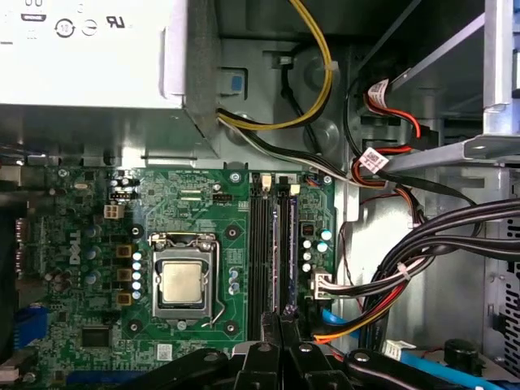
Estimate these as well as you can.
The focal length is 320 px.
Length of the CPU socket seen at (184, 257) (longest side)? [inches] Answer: Approx. 2.6 inches.
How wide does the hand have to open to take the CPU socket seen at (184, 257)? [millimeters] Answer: Approx. 47 millimeters.
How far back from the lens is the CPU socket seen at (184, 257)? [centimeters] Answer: Approx. 24.7 centimeters.
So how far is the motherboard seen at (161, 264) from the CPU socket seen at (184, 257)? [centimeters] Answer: Approx. 1.9 centimeters.
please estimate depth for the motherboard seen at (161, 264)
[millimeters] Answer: Approx. 247 millimeters.
